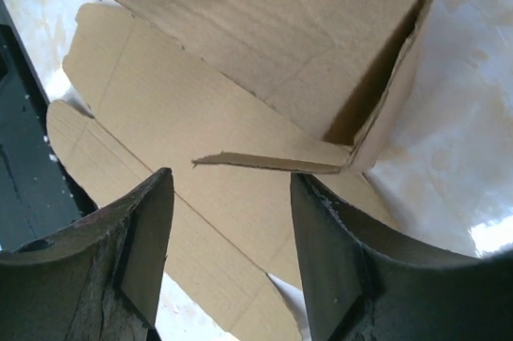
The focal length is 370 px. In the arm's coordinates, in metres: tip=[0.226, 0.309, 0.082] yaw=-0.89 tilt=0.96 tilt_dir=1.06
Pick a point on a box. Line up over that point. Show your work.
Box: at (265, 56)
Spot straight below the gripper: (284, 162)
Gap right in the picture ≈ 0.026 m, after correcting for the viewing angle (in raw pixels, the point is left of the landing spot)
Gap up in the picture ≈ 0.041 m
Picture right, in the arm's axes = (cos(yaw), sin(yaw)) = (cos(-0.89), sin(-0.89)) = (0.629, -0.777)
Picture up, in the arm's axes = (-sin(yaw), cos(yaw)) = (0.777, 0.629)
Move = gap right × picture right + gap up × picture up = 0.026 × (0.629, -0.777) + 0.041 × (0.777, 0.629) = (0.048, 0.006) m
Target = tip + move = (0.226, 0.309) + (0.048, 0.006) = (0.274, 0.315) m
Length of the move = √(0.048² + 0.006²) = 0.048 m
Lined up before the move (within 0.02 m)? 0.048 ≥ 0.02, so no
